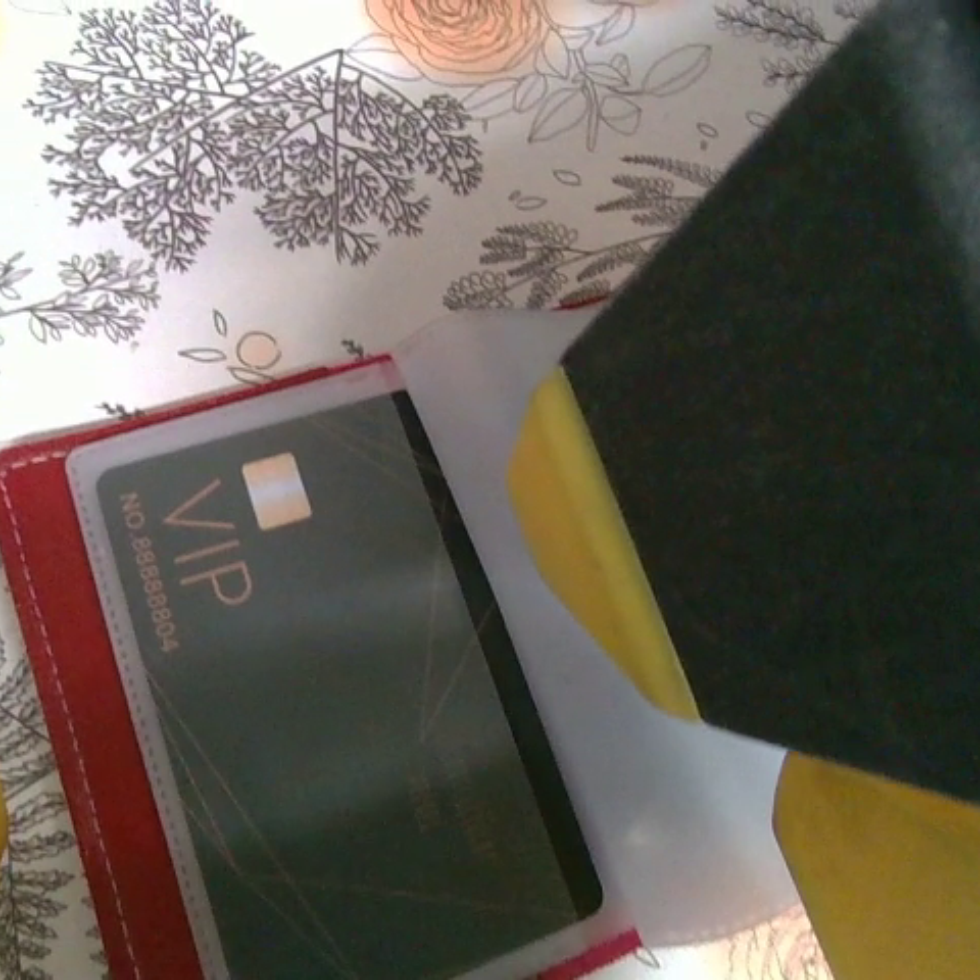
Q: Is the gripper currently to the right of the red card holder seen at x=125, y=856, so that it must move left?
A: yes
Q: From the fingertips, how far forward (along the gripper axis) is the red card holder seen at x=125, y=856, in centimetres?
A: about 0.9 cm
